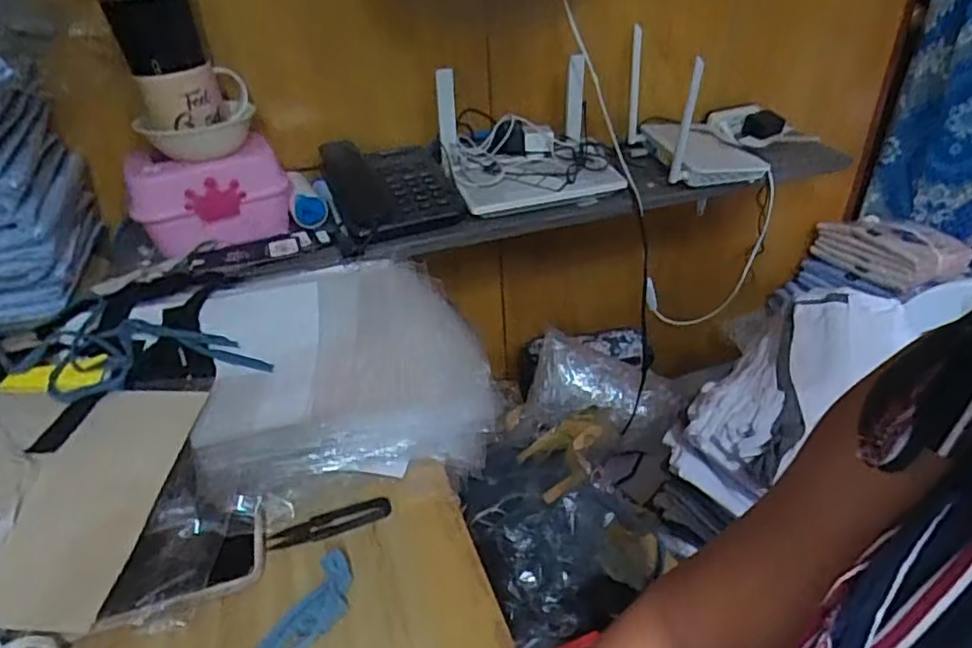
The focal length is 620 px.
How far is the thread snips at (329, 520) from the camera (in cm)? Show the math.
Endpoints: (265, 546), (391, 503)
Actual size ≈ 11.1 cm
Size in the image = √((391 - 265)² + (546 - 503)²) = 133 px
Depth = focal length · actual size / size in the image = 620 · 11.1 / 133 = 51.7 cm
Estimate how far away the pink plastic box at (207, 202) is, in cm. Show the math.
Endpoints: (128, 210), (290, 185)
Actual size ≈ 19.8 cm
Size in the image = √((290 - 128)² + (210 - 185)²) = 164 px
Depth = focal length · actual size / size in the image = 620 · 19.8 / 164 = 74.9 cm
